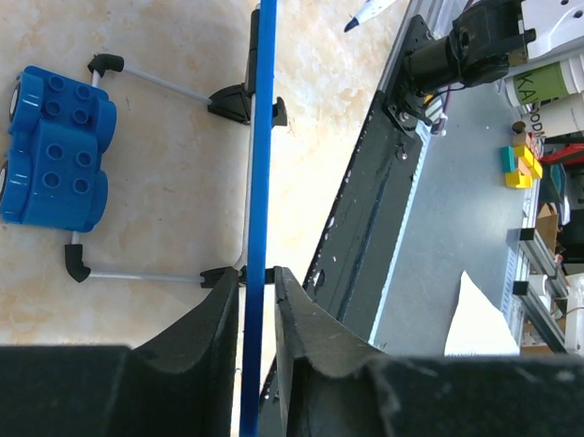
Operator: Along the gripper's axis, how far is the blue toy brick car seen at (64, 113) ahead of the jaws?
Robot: 13 centimetres.
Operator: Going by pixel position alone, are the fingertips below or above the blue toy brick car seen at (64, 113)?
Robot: Below.
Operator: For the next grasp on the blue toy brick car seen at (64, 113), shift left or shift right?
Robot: Left.
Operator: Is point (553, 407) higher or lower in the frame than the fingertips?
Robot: Lower.
